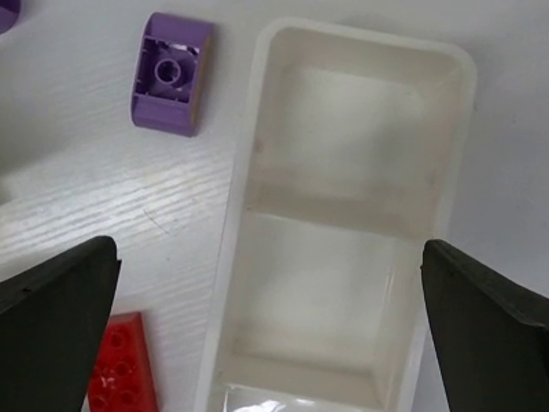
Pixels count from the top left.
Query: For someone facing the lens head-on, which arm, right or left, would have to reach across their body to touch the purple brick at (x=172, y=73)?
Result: left
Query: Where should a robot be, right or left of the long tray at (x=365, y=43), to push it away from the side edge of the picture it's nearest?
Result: right
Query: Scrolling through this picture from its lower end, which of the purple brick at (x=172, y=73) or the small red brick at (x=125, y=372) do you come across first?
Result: the small red brick
